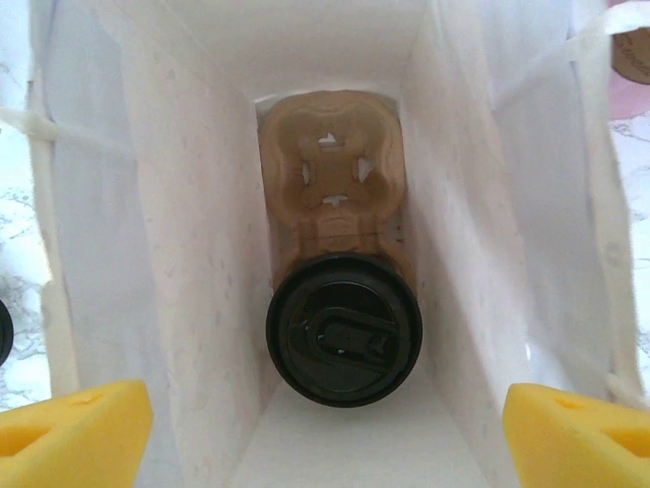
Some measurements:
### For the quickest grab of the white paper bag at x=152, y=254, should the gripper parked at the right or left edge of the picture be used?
left

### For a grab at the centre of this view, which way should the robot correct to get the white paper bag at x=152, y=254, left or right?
left

